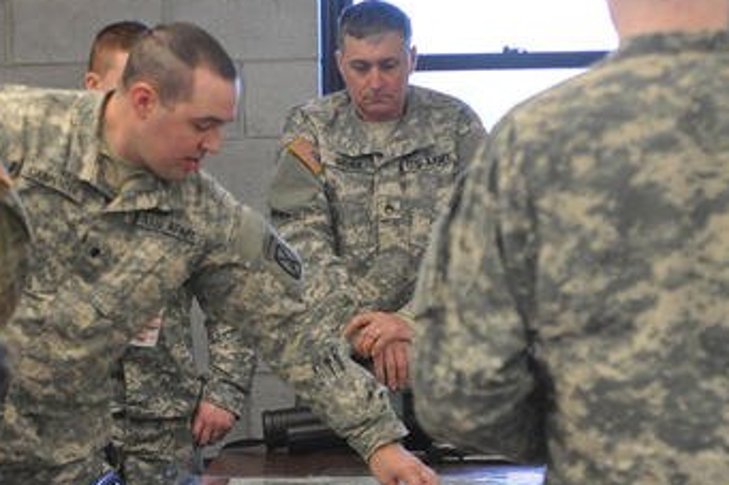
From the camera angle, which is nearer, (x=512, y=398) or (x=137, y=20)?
(x=512, y=398)

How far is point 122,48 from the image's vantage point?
14.1 ft

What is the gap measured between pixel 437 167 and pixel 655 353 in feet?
9.14

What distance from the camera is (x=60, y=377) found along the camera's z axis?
3.26 meters

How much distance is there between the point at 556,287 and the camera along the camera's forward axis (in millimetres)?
1872

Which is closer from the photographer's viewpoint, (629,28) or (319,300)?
(629,28)

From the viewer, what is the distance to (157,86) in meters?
3.14

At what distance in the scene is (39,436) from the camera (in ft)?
10.8

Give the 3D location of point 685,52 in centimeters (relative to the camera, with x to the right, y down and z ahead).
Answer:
(35, -21, 191)

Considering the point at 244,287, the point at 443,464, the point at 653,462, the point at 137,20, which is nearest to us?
the point at 653,462

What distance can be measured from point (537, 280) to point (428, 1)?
12.5 feet

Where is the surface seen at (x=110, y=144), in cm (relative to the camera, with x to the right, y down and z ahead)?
(-47, -18, 324)

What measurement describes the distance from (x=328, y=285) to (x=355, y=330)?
386mm

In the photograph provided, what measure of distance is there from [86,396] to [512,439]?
1.52 m

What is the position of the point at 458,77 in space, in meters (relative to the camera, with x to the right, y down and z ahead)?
(0.30, -0.53, 5.65)

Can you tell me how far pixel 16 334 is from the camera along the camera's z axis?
324 cm

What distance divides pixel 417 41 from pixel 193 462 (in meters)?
2.05

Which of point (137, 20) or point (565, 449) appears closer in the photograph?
point (565, 449)

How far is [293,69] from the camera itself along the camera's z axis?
5.35 m

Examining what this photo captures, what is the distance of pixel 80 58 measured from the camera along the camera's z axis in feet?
17.5

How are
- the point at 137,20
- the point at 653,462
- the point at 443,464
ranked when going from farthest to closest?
the point at 137,20
the point at 443,464
the point at 653,462

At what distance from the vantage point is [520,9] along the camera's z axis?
18.6ft

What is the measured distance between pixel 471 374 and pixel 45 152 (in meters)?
1.55
